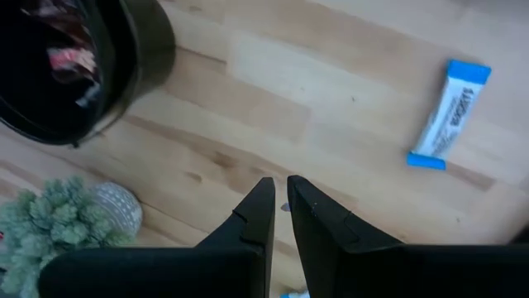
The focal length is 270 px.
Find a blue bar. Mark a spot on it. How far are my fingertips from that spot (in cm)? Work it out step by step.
Where the fingertips would meet: at (289, 193), depth ≈ 10.9 cm
Blue bar: at (449, 115), depth ≈ 22.3 cm
Ahead = object depth − fingertip depth = 22.3 − 10.9 = 11.4 cm
Right of the fingertips ≈ 14.5 cm
Down from the fingertips ≈ -4.5 cm
Total distance = √(ahead² + right² + down²) = √(11.4² + 14.5² + (-4.5)²) = 19.0 cm
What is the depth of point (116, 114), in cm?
21.6
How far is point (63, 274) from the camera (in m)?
0.04
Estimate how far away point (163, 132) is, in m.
0.33
